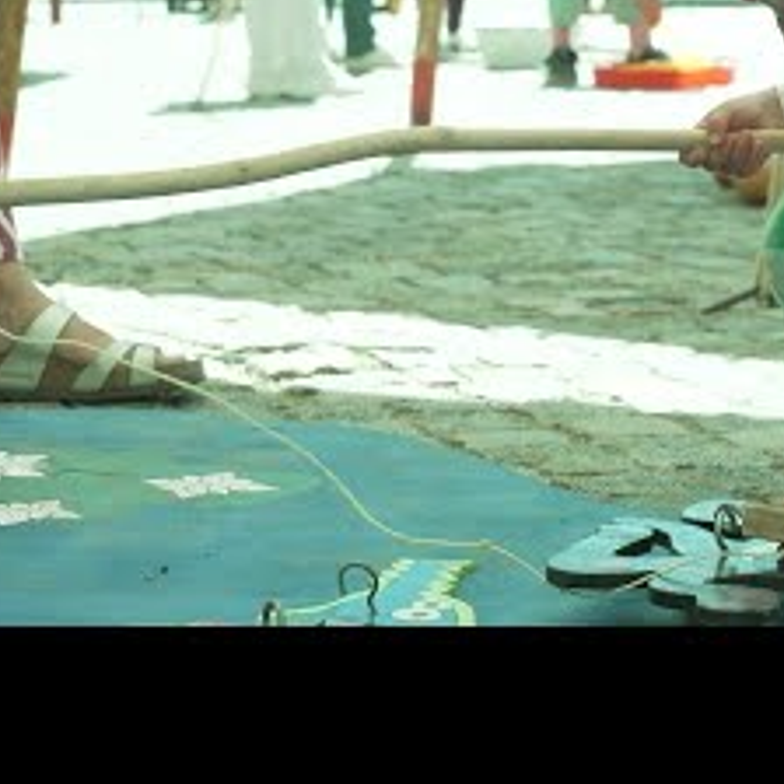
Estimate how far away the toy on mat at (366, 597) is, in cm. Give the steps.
Endpoints: (260, 610), (474, 609)
Actual span ≈ 21.6 cm
Span in pixels = √((474 - 260)² + (610 - 609)²) = 214 px
Focal length ≈ 3410 px
Depth = focal length · actual span / span in pixels = 3410 · 21.6 / 214 = 344.2 cm
